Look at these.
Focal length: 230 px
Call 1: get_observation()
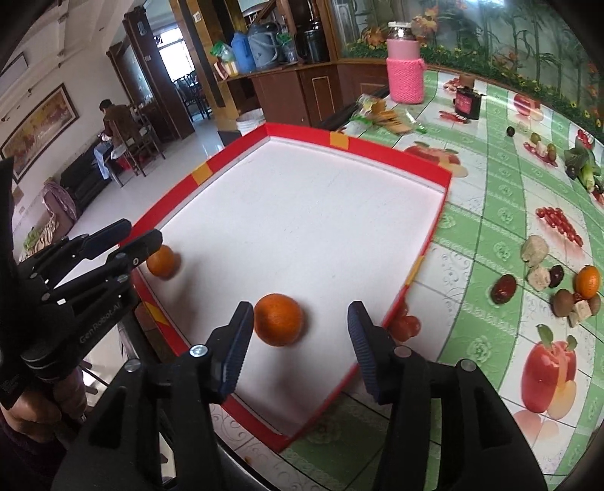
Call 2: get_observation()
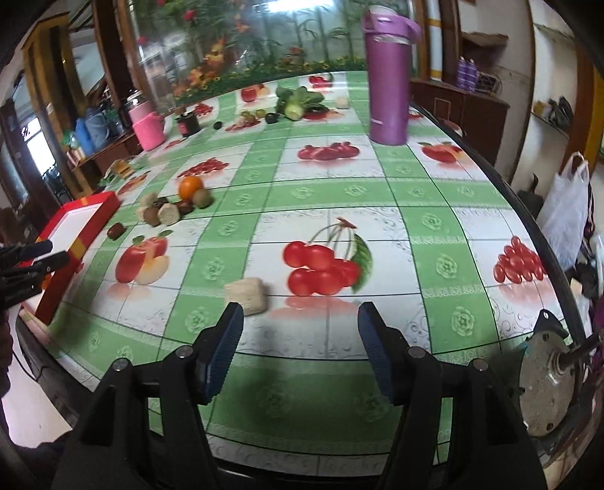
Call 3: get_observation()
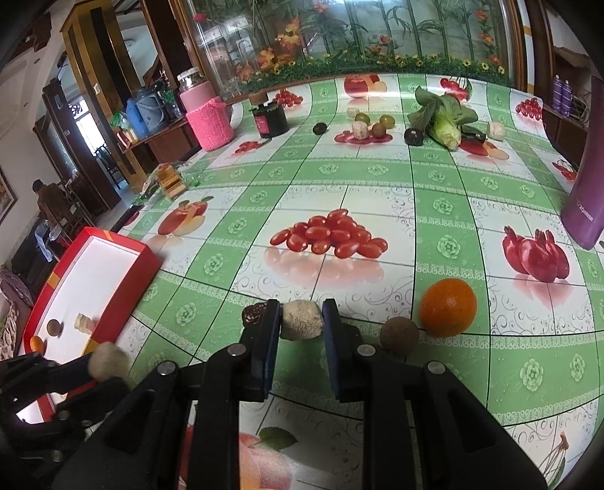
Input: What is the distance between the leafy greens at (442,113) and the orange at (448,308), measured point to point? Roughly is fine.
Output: 281 mm.
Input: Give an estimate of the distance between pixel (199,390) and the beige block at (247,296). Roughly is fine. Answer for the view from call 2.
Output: 86 mm.
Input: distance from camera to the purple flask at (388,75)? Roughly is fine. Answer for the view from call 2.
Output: 229 mm.
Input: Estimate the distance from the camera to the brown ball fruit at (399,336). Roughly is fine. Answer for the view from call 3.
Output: 107 mm.
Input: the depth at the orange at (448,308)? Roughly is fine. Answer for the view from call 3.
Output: 99 mm.
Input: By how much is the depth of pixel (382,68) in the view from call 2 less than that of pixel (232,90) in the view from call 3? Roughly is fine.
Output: 902 mm.
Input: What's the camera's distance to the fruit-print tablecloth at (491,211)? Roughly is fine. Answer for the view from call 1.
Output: 178 mm.
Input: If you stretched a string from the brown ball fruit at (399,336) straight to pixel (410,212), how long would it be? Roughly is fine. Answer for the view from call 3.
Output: 118 mm.
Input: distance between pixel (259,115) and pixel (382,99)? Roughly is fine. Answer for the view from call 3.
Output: 248 mm.
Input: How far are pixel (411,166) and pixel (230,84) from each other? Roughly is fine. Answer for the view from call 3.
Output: 1375 mm.
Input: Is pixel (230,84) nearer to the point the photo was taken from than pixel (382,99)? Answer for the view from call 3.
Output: No.
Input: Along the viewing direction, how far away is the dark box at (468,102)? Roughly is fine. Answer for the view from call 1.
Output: 288 mm.
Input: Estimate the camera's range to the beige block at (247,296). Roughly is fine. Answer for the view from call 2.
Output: 145 mm.
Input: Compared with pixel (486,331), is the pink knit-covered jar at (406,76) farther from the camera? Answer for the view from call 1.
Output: Yes.
